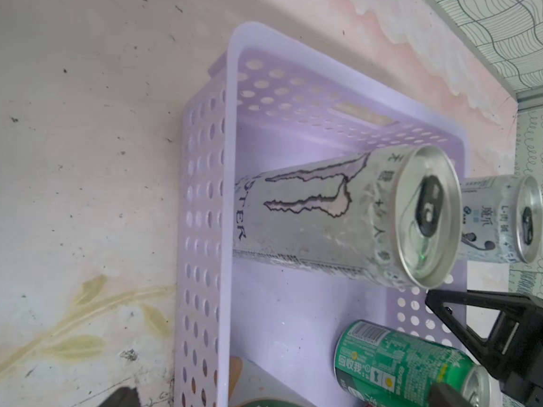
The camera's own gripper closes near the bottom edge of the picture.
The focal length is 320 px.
- My fingers vs the green can at (388,366): how far apart, left to right? Round it.
- Right by 8 cm
- Distance from the jaw tips to the green can at (388,366) along the approach axis? Round it.
- 12 cm
